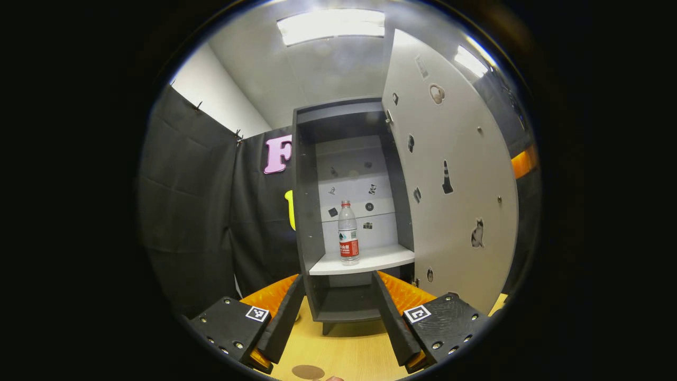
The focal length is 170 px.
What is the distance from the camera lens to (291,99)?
2.259 meters

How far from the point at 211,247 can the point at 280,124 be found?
2.818 metres

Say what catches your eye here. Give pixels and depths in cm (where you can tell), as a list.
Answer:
- bottle [348, 233]: 48.8 cm
- pale shelf [365, 260]: 53.2 cm
- coaster [308, 372]
- wooden table [344, 352]
- open cabinet [309, 211]: 61.0 cm

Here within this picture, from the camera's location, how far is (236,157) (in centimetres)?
127.4

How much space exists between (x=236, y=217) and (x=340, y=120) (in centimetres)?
101.0

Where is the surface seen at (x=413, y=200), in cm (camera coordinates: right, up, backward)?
(21.7, -2.5, -44.2)

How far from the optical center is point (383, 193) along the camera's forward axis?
76.0 centimetres

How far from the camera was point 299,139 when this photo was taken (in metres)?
0.583

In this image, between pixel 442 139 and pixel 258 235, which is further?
pixel 258 235

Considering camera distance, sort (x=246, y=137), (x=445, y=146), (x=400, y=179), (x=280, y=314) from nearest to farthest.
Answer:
(x=280, y=314)
(x=445, y=146)
(x=400, y=179)
(x=246, y=137)

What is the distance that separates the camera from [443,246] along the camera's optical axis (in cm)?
27.5

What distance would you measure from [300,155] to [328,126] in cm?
19.5

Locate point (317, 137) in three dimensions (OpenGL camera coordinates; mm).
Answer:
(-94, 297, -754)

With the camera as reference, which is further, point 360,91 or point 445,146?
point 360,91

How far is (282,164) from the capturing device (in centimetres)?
113.4

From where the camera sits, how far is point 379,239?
2.343 feet

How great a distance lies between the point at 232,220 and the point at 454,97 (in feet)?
4.423

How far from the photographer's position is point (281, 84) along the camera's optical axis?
6.252 ft
